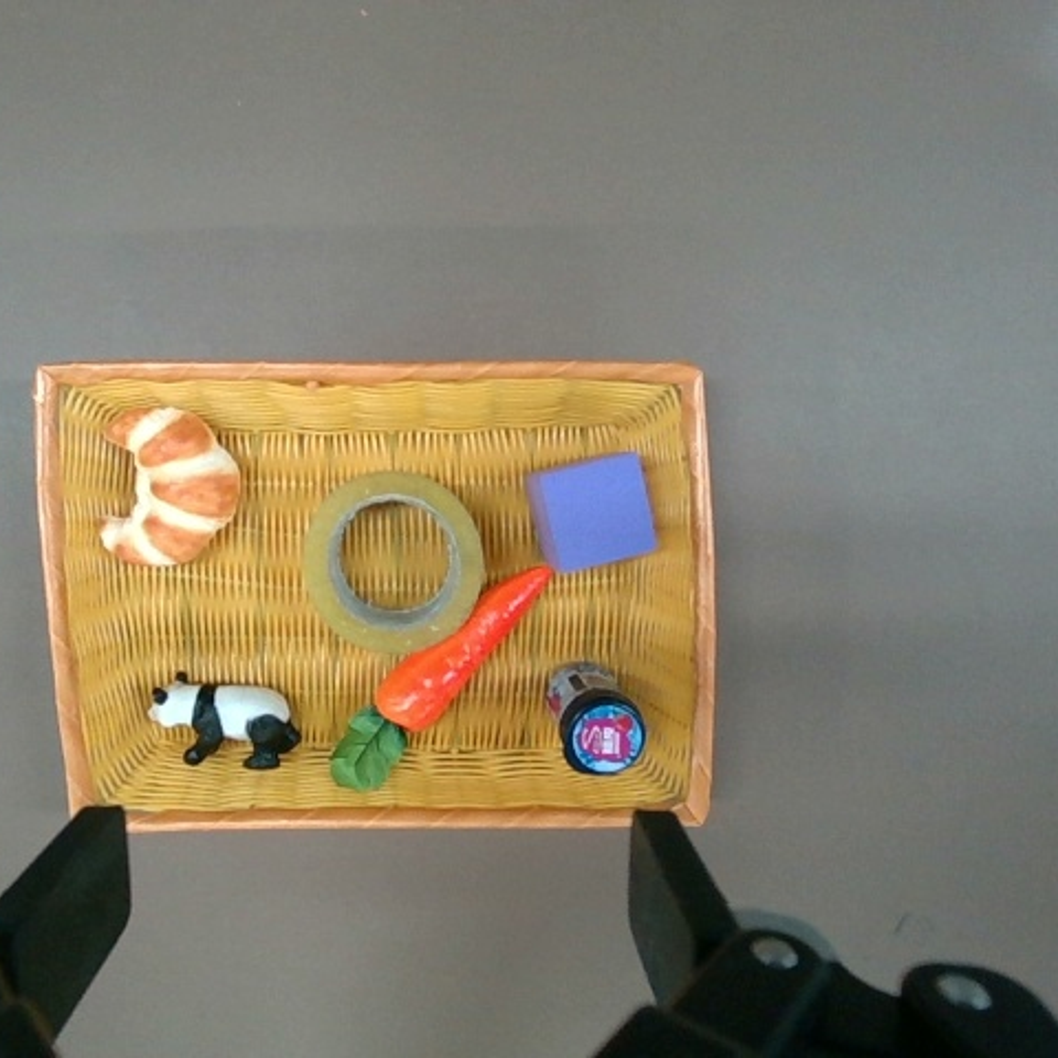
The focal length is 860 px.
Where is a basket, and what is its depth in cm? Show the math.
Position in the image: (232, 618)
Endpoints: (47, 598), (712, 591)
Size in the image = sqrt((712 - 47)^2 + (598 - 591)^2) = 665 px
Physical size ≈ 39.7 cm
Distance from the camera = focal length * physical size / size in the image = 860 * 39.7 / 665 = 51.3 cm
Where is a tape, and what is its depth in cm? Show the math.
Position in the image: (384, 629)
Endpoints: (393, 472), (393, 651)
Size in the image = 651 - 472 = 179 px
Physical size ≈ 11.0 cm
Distance from the camera = focal length * physical size / size in the image = 860 * 11.0 / 179 = 52.8 cm
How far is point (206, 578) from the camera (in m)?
0.566
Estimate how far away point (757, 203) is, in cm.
55.8
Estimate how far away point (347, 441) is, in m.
0.563
